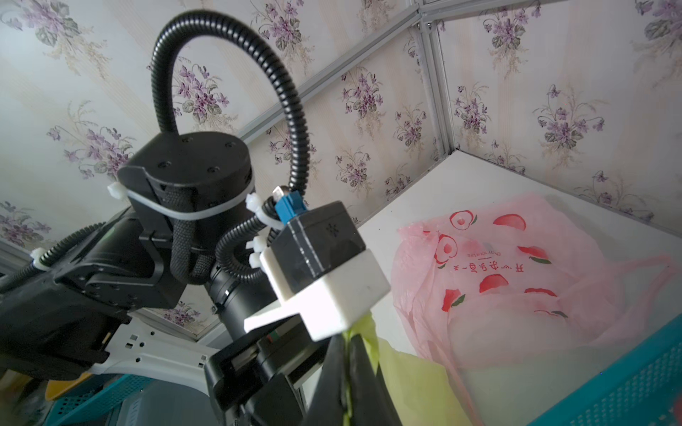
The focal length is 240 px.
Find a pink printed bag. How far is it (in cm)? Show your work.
Position in the image: (505, 287)
Opposite edges: (515, 199), (551, 350)
Span in the image = sqrt((551 - 515)**2 + (350 - 199)**2) = 155 px
Real span ~ 27.8 cm
Depth = focal length * real span / span in the image = 240 * 27.8 / 155 = 43.0 cm
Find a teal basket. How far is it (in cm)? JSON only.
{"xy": [626, 400], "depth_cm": 28.9}
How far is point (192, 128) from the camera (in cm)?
52.2
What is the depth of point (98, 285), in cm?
18.7
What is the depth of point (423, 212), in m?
0.674
